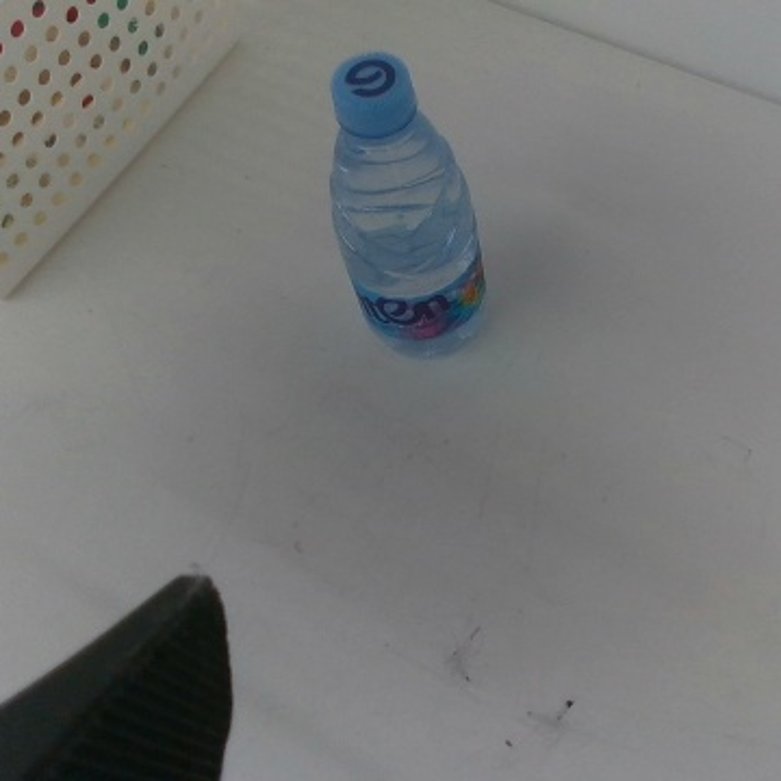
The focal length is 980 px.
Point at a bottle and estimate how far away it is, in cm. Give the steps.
Position in the image: (400, 196)
Endpoints: (333, 222), (465, 189)
Size in the image = sqrt((465 - 333)**2 + (222 - 189)**2) = 136 px
True size ~ 6.1 cm
Depth = focal length * true size / size in the image = 980 * 6.1 / 136 = 44.0 cm
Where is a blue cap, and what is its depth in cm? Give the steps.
Position in the image: (372, 83)
Endpoints: (362, 54), (382, 134)
Size in the image = sqrt((382 - 362)**2 + (134 - 54)**2) = 82 px
True size ~ 3.2 cm
Depth = focal length * true size / size in the image = 980 * 3.2 / 82 = 38.2 cm
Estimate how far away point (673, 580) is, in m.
0.444
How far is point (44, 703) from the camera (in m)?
0.087
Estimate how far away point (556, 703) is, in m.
0.421
